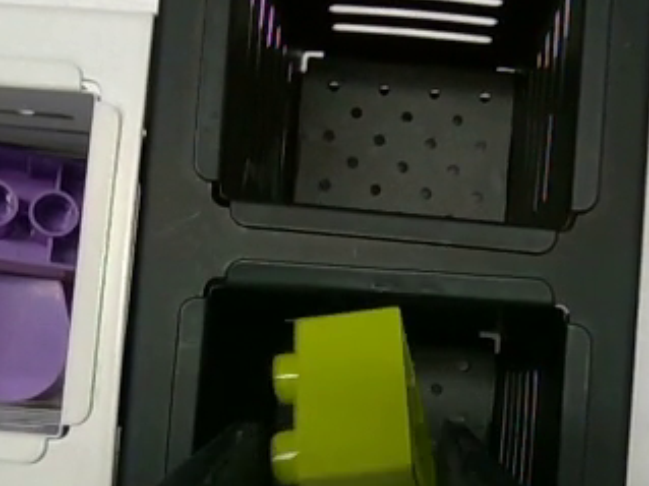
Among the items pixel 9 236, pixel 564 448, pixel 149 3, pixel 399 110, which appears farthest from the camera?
pixel 149 3

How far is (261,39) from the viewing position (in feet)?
0.706

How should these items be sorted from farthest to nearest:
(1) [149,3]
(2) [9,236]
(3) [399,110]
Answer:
(1) [149,3]
(3) [399,110]
(2) [9,236]

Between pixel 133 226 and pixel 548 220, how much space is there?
94 millimetres

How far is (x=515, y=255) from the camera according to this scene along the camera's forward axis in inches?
6.50

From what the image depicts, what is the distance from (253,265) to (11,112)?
7.5 centimetres

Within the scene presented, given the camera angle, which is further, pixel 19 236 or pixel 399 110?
pixel 399 110

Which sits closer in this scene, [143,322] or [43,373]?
[143,322]

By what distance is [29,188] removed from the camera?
9.25 inches

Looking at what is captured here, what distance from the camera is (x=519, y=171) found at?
0.252 meters

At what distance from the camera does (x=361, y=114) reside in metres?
0.283

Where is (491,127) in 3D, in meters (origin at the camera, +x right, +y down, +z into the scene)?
(0.058, -0.039, 0.278)

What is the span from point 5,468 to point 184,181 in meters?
0.071

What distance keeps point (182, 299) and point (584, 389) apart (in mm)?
86

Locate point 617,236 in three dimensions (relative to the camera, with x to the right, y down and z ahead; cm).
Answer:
(6.1, -0.1, 16.4)

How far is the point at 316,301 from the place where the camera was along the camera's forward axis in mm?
176

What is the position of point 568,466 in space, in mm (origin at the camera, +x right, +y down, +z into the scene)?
(50, 46, 157)

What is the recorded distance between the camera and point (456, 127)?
0.914 ft

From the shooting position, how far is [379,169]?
0.914 feet

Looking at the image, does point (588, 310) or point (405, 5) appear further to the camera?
point (405, 5)

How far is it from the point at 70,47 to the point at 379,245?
7.9cm

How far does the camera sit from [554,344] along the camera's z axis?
171 millimetres
